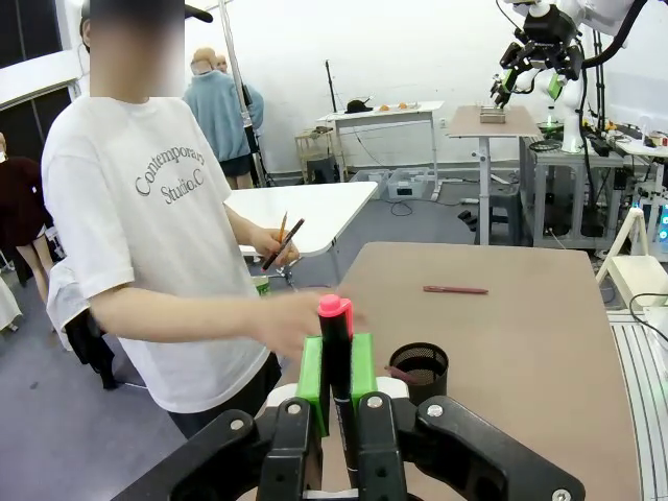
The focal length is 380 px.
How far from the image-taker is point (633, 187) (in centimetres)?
201.1

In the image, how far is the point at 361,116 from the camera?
3.378 meters

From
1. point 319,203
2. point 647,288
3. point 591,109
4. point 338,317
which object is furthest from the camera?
point 591,109

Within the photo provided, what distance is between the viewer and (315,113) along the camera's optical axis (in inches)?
171.30

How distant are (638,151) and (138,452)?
326.0cm

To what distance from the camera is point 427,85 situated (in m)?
3.780

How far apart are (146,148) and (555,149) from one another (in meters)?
2.355

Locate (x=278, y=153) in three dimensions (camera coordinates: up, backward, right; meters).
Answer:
(1.385, -4.787, -0.751)

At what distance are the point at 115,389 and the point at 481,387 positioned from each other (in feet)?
7.188

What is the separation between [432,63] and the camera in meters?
3.631

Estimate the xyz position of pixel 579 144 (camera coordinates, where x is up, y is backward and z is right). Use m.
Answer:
(0.709, -1.918, 1.499)

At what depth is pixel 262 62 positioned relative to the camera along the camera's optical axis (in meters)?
4.169

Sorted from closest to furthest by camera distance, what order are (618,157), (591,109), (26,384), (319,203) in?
(319,203), (618,157), (26,384), (591,109)

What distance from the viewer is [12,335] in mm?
2666

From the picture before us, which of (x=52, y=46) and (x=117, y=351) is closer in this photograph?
(x=117, y=351)

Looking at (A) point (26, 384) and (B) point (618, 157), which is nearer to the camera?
(B) point (618, 157)

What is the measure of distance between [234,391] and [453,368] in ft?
1.424

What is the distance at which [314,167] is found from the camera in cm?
399.0

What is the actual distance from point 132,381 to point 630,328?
2.425 meters

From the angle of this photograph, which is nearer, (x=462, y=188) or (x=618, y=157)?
(x=618, y=157)

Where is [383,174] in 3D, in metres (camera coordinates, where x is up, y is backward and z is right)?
(0.963, -4.194, 0.542)

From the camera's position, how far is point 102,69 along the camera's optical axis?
0.434 m

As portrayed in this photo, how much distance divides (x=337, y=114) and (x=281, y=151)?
4.598 feet
